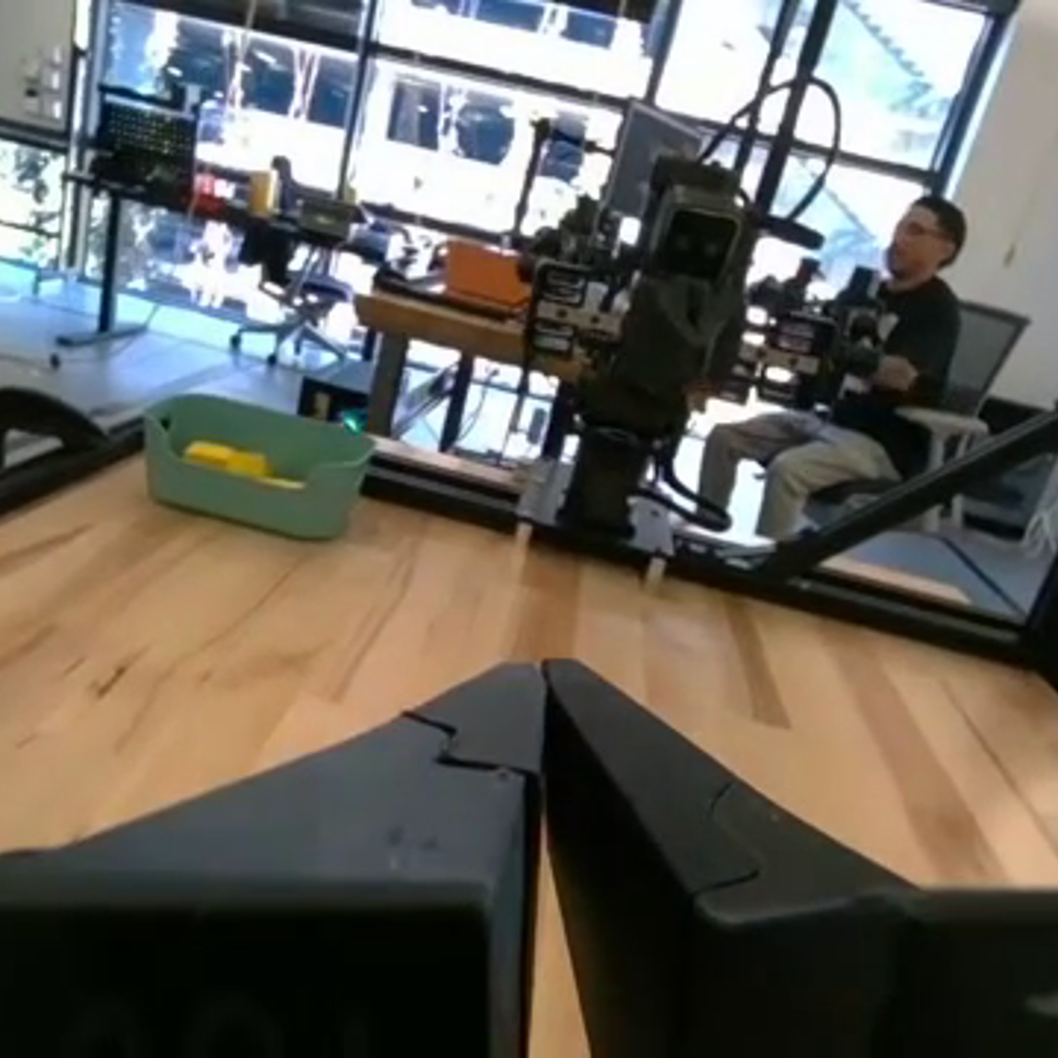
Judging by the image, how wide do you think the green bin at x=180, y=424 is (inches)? 5.7
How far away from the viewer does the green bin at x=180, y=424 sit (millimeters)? 712
